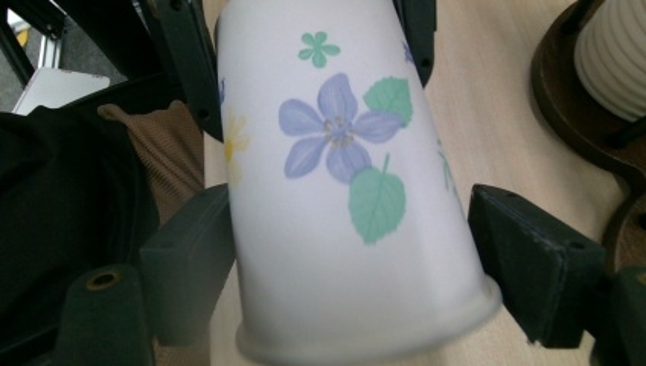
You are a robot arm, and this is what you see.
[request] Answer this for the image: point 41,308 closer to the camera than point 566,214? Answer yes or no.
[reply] No.
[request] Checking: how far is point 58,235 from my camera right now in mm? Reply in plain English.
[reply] Around 208 mm.
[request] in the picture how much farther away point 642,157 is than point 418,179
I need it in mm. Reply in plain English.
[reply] That's about 84 mm.
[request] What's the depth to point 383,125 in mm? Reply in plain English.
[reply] Its depth is about 67 mm.
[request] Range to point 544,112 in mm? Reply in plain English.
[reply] Estimated at 165 mm.
